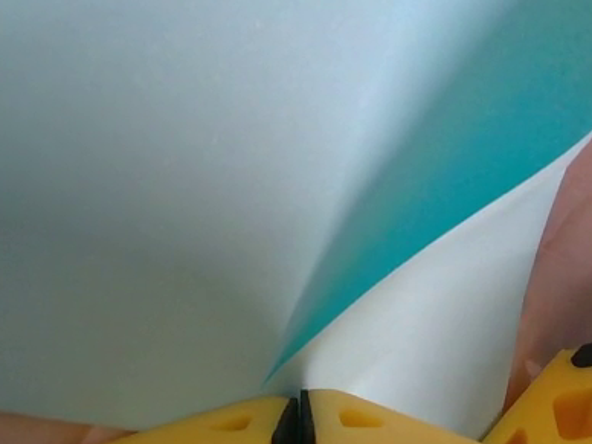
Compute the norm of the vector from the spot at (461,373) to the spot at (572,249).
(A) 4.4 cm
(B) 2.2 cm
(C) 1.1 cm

(A)

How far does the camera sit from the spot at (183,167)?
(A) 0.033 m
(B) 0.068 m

(B)

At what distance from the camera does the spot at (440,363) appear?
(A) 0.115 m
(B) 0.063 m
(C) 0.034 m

(A)

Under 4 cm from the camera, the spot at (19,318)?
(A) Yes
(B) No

(B)

